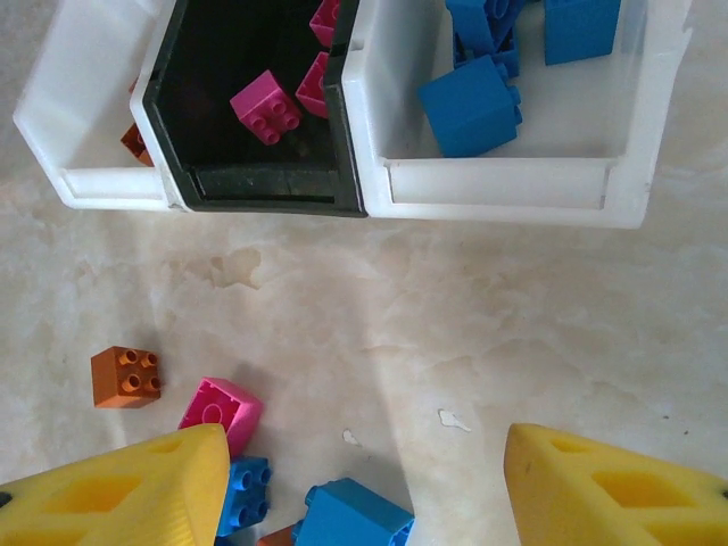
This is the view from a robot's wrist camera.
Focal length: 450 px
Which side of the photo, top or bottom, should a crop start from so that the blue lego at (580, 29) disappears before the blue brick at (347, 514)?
top
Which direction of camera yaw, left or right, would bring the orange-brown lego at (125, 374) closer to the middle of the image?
left
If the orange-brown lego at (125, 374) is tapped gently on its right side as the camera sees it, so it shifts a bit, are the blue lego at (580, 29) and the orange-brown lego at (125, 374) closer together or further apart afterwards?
further apart
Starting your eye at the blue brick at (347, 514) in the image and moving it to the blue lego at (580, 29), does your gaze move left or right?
right
